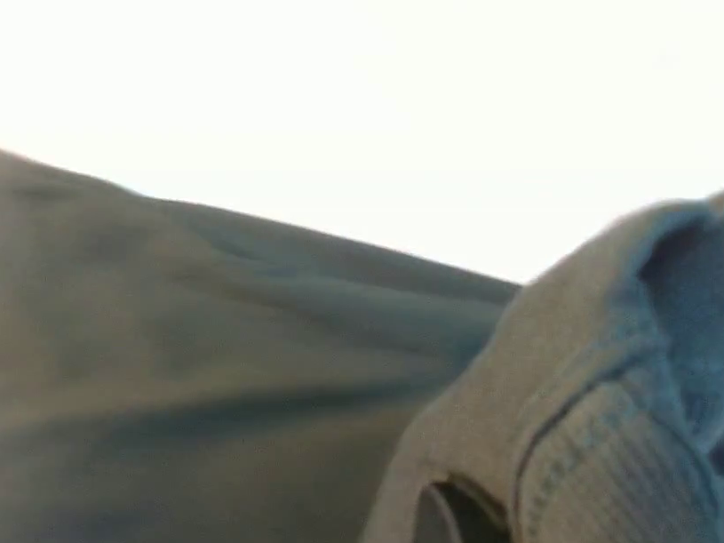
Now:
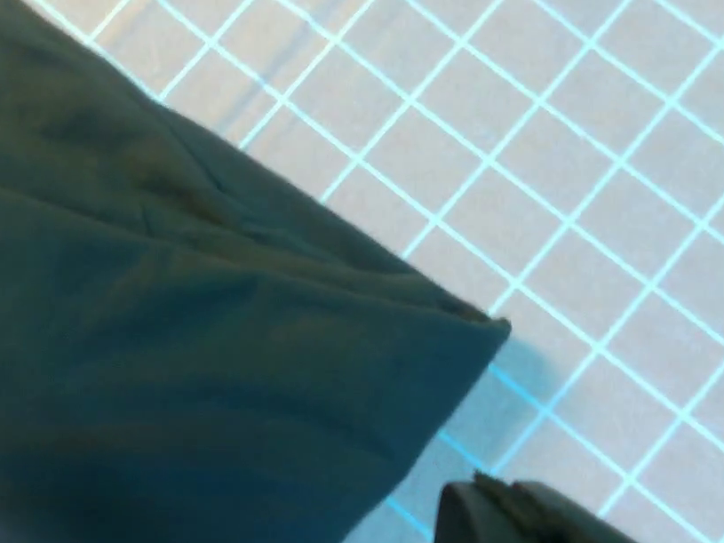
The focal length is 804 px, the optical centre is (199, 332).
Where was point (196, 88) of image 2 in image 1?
[154, 174]
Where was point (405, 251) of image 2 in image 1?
[396, 249]
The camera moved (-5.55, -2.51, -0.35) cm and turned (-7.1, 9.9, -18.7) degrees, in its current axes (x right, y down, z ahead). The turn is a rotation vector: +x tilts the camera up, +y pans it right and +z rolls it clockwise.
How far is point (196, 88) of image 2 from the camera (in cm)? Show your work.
Match in image 1: (154, 174)
Lens distortion: small
With the camera's turn undone = (154, 174) rotated by (7.1, -9.9, 18.7) degrees = (84, 35)
Disparity in x = 84 − 196 = -112 px
Pixels from centre = 84 − 199 = -115 px
Depth = (focal length × move right − pixels from centre × move ahead) ÷ disparity = (804 × (-5.55) − (-115) × (-0.35)) ÷ (-112) = (-4462.2 − 40.25) ÷ (-112) = -4502.45 ÷ (-112) = 40.2 cm
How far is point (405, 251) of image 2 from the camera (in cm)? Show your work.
Match in image 1: (396, 249)
Lens distortion: small
With the camera's turn undone = (396, 249) rotated by (7.1, -9.9, 18.7) degrees = (289, 197)
Disparity in x = 289 − 405 = -116 px
Pixels from centre = 289 − 199 = 90 px
Depth = (focal length × move right − pixels from centre × move ahead) ÷ disparity = (804 × (-5.55) − 90 × (-0.35)) ÷ (-116) = (-4462.2 − (-31.5)) ÷ (-116) = -4430.7 ÷ (-116) = 38.2 cm
